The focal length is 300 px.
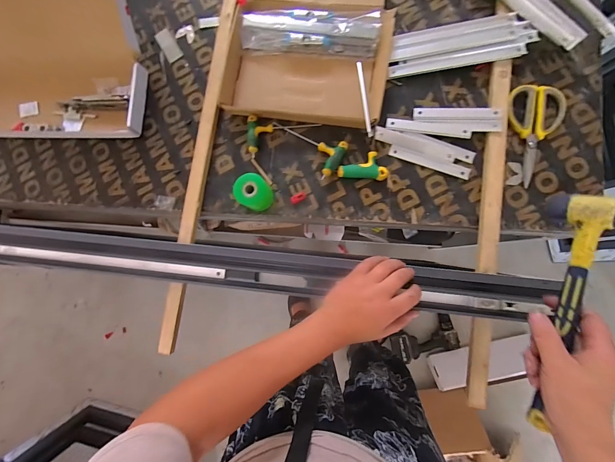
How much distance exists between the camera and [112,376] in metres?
1.447

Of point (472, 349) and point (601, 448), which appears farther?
point (472, 349)

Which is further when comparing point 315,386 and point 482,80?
point 482,80

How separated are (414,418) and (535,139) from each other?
21.00 inches

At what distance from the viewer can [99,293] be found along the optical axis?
4.984 ft

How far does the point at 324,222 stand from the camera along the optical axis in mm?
529

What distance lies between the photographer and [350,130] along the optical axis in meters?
0.525

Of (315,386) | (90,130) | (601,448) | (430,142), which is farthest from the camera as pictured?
(90,130)

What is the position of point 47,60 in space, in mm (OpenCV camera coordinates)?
(-632, -413, 721)

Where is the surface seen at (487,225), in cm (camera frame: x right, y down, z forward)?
(29.2, -0.8, 48.4)

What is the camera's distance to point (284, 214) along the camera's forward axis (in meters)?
0.532

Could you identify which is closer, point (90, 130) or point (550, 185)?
point (550, 185)

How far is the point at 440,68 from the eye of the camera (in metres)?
0.520

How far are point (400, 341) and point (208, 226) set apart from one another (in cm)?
91.7

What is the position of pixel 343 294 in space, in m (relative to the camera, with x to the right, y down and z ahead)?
(0.050, 0.087, 0.406)

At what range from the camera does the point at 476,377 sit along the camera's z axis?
0.465 meters

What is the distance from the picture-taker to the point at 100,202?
1.868ft

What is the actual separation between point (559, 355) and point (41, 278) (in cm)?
199.8

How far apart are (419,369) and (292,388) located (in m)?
0.954

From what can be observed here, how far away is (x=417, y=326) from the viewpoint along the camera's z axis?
1.250 m

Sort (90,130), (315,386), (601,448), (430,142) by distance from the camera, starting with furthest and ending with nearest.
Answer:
(90,130), (430,142), (315,386), (601,448)

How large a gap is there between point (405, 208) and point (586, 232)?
240 mm

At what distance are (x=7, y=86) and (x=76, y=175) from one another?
335mm
